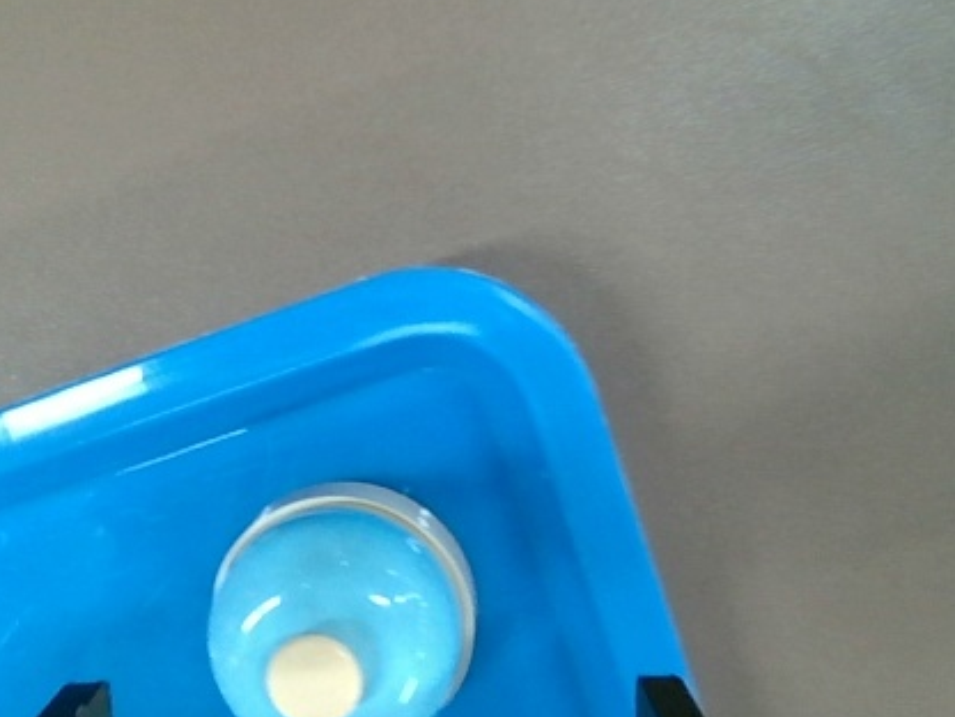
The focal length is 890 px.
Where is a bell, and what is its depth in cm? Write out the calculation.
Pixel: (345, 619)
Opposite edges: (210, 623), (476, 623)
Apparent span = 476 - 210 = 266 px
Actual span ≈ 6.1 cm
Distance = focal length × actual span / apparent span = 890 × 6.1 / 266 = 20.4 cm
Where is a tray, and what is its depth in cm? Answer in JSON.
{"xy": [453, 313], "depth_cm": 18.4}
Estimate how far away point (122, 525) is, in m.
0.229
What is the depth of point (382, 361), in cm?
20.1
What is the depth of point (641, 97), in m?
0.208
